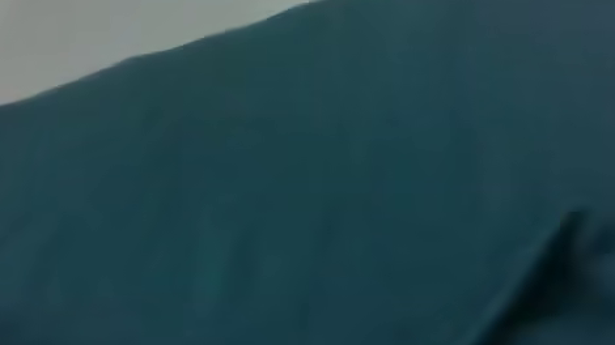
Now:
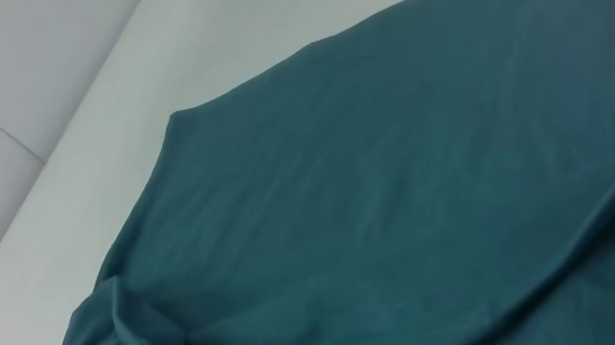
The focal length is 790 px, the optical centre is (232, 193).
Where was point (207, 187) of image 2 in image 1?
[18, 214]
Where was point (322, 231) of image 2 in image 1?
[160, 297]
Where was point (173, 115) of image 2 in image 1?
out of view
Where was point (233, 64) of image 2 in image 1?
[46, 58]
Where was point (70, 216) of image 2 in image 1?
out of view
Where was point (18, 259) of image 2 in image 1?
out of view
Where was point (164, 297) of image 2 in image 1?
out of view
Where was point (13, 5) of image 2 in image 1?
out of view
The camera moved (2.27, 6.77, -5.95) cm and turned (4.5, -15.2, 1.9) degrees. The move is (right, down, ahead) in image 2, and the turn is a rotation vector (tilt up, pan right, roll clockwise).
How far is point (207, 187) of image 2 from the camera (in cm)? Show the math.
Match in image 1: (18, 214)
Lens distortion: small
Corrected for the turn = (18, 214) rotated by (-4.5, 15.2, -1.9) degrees = (234, 278)
Shift in y = 278 - 187 = 91 px
Pixels from centre = 278 - 193 = 85 px
Depth = (focal length * move down - pixels from centre * move ahead) / shift = (790 * 6.77 - 85 * (-5.95)) / 91 = (5348.3 - (-505.75)) / 91 = 5854.05 / 91 = 64.3 cm
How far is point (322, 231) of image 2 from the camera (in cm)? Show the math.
Match in image 1: (160, 297)
Lens distortion: small
Corrected for the turn = (160, 297) rotated by (-4.5, 15.2, -1.9) degrees = (376, 362)
Shift in y = 362 - 231 = 131 px
Pixels from centre = 362 - 193 = 169 px
Depth = (focal length * move down - pixels from centre * move ahead) / shift = (790 * 6.77 - 169 * (-5.95)) / 131 = (5348.3 - (-1005.55)) / 131 = 6353.85 / 131 = 48.5 cm
